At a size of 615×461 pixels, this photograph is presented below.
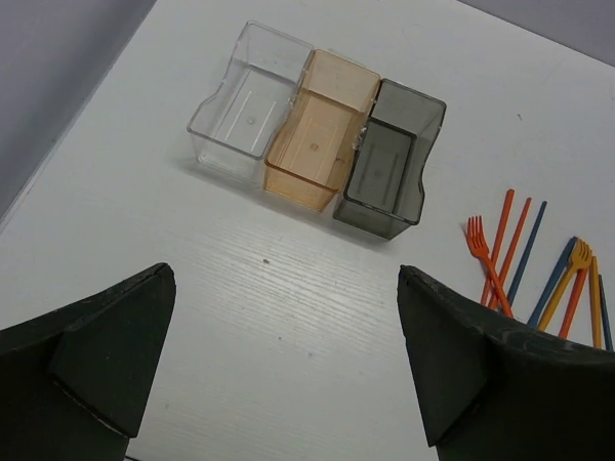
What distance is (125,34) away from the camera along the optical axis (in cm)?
48.7

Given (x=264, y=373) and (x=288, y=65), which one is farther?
(x=288, y=65)

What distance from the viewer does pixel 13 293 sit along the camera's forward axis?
37.0 centimetres

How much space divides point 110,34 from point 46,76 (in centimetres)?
10.4

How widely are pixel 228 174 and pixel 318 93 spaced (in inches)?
5.99

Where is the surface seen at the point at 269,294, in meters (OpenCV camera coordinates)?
(-0.040, 0.066, 0.413)

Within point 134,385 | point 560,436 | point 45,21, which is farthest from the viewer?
point 45,21

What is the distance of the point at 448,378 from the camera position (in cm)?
9.8

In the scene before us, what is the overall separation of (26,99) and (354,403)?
45.1 centimetres

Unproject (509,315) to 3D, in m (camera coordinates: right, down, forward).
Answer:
(0.221, 0.092, 0.442)

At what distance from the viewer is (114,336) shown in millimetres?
102

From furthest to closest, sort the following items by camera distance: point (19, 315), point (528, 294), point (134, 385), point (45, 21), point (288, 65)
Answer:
point (288, 65) > point (528, 294) > point (45, 21) > point (19, 315) > point (134, 385)

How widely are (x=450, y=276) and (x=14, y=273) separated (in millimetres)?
449

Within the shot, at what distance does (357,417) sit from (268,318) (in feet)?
0.423

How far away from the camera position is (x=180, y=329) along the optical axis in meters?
0.387

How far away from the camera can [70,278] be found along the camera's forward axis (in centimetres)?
38.3

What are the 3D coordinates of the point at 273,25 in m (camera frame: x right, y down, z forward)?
(-0.045, -0.272, 0.527)

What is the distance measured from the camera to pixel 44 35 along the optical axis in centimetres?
39.5

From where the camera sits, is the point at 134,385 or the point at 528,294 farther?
the point at 528,294

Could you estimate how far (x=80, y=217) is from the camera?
40.3 centimetres

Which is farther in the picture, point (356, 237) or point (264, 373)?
point (356, 237)

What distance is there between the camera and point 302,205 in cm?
45.1

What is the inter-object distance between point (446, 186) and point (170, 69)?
36.3 cm
